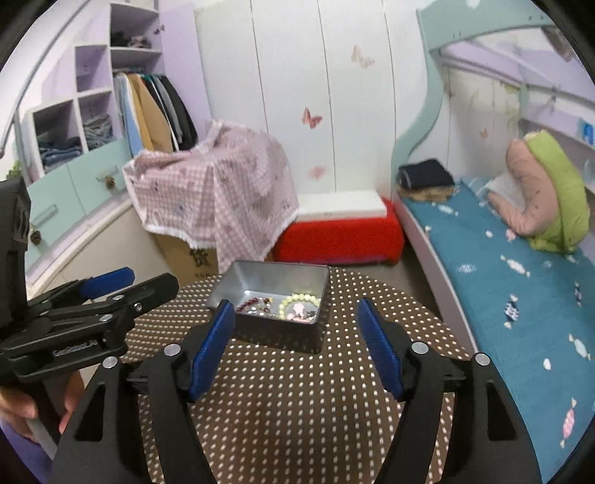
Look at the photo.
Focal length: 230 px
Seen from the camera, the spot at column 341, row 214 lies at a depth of 125.4 cm.
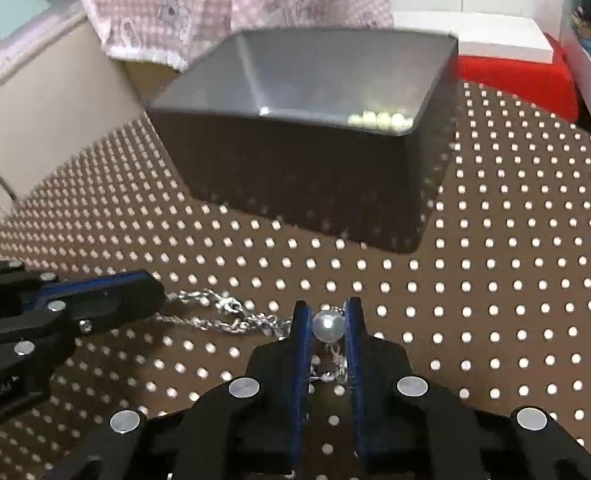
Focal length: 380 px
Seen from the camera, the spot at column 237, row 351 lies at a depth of 16.1 cm.
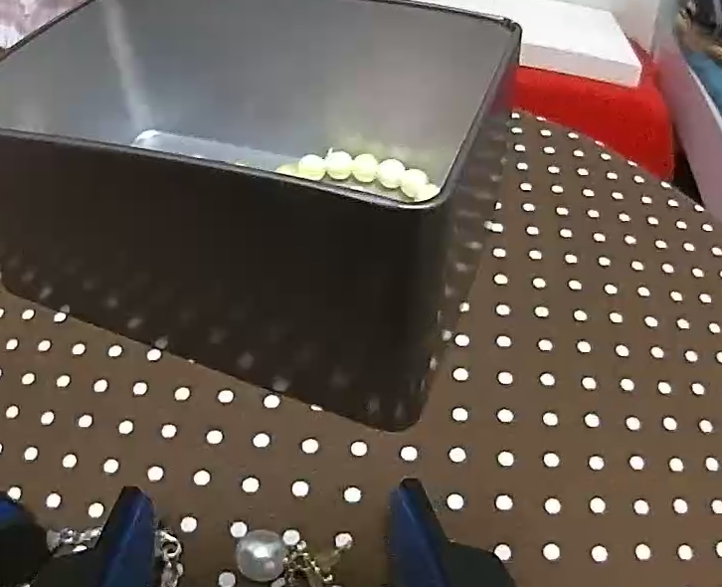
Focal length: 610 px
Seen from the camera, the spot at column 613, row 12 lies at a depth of 122.8 cm.
